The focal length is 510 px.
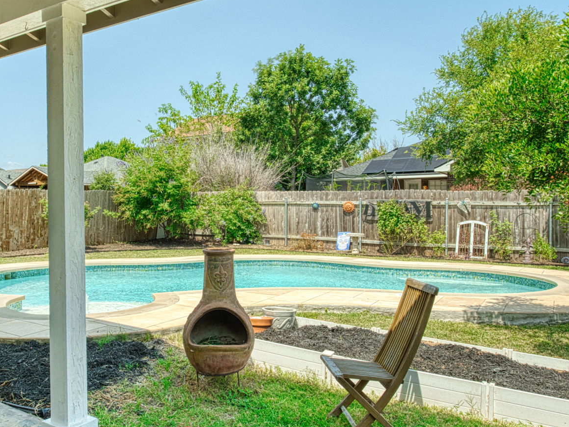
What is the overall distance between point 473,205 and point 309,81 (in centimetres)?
1608

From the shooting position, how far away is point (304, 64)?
26.9 m

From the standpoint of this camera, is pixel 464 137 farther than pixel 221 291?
Yes

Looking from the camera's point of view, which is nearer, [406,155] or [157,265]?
[157,265]

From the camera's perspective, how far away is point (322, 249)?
48.0 feet

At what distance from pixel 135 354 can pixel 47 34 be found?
284 cm

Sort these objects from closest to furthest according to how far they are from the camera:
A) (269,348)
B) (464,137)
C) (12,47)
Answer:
(12,47), (269,348), (464,137)

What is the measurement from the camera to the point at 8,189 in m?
12.5

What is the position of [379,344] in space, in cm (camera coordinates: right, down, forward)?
(84, 120, 484)

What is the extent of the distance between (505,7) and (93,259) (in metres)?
22.6

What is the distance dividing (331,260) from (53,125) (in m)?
9.74

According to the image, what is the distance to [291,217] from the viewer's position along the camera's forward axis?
15233 mm

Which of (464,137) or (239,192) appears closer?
(239,192)

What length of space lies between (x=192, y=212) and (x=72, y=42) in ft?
41.0

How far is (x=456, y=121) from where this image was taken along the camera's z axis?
25.6m

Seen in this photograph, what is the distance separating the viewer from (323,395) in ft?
12.2

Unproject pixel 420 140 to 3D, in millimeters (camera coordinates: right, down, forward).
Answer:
(6683, -3705, 27010)

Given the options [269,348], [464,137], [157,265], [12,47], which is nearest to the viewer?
[12,47]

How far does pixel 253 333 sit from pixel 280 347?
561mm

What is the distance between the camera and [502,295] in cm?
761

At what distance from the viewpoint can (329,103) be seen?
27247 mm

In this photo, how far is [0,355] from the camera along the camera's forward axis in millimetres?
4044

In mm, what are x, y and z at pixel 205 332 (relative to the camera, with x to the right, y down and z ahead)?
(-605, 902, 3811)
